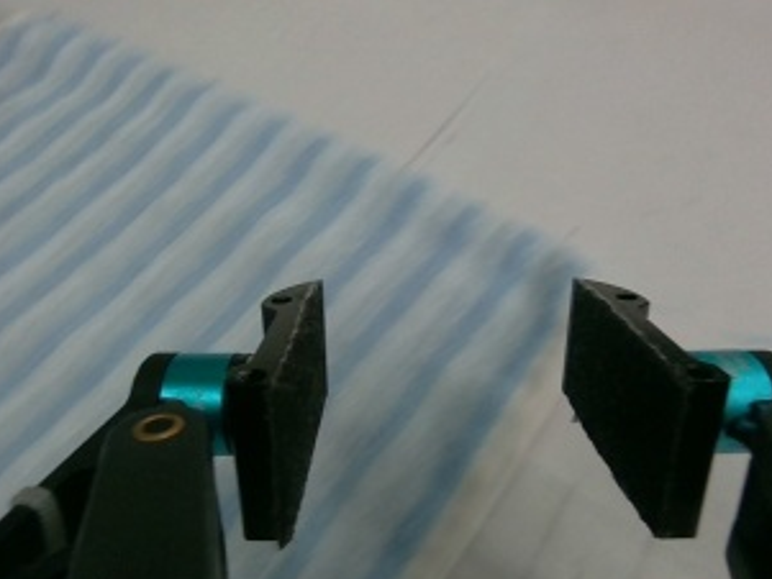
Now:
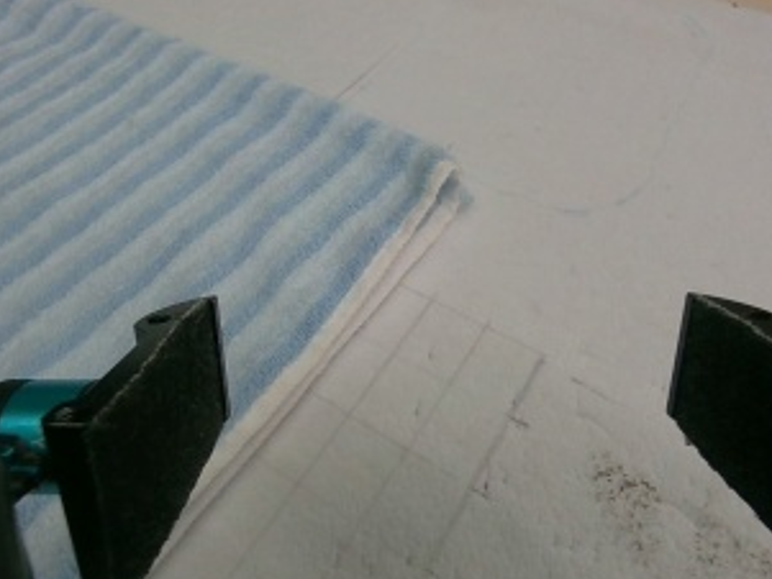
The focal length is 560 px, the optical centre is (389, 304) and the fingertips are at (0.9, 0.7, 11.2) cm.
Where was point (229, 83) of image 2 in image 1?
[281, 147]
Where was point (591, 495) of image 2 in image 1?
out of view
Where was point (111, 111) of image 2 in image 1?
[135, 192]
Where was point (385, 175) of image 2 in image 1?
[497, 287]
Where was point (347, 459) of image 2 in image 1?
out of view
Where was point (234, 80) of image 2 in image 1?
[288, 144]
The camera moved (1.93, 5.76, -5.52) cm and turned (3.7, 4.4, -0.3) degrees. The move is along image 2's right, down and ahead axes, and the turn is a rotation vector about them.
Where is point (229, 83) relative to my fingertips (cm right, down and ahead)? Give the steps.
Same point in image 1: (281, 147)
Lens distortion: small
Corrected for the turn = (281, 147) rotated by (-3.7, -4.4, 0.3) degrees = (238, 182)
Shift in y = 182 − 83 = 99 px
Pixels from centre = 182 − 304 = -122 px
Depth = (focal length × move down − pixels from centre × move ahead) / shift = (560 × 5.76 − (-122) × (-5.52)) / 99 = (3225.6 − 673.44) / 99 = 2552.16 / 99 = 25.8 cm
Right of the camera = (x − centre x) × depth / focal length = (229 − 389) × 25.8 / 560 = -7.4 cm
Down from the camera = (y − centre y) × depth / focal length = (83 − 304) × 25.8 / 560 = -10.2 cm
From the fingertips = (right, down, depth) − fingertips = (-7.4, -10.2, 25.8) − (0.9, 0.7, 11.2) = (-8.3, -10.9, 14.6) cm
If I closed now, would that point be between the fingertips? no
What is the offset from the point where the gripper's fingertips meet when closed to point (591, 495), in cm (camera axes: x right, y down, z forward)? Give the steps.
Same point in image 1: out of view, so can't triangulate
Estimated depth ≈ 14.5 cm
Right of the camera = (x − centre x) × depth / focal length = (591 − 389) × 14.5 / 560 = 5.2 cm
Down from the camera = (y − centre y) × depth / focal length = (495 − 304) × 14.5 / 560 = 4.9 cm
From the fingertips = (right, down, depth) − fingertips = (5.2, 4.9, 14.5) − (0.9, 0.7, 11.2) = (4.3, 4.2, 3.3) cm
If I closed now, would that point be between the fingertips? no
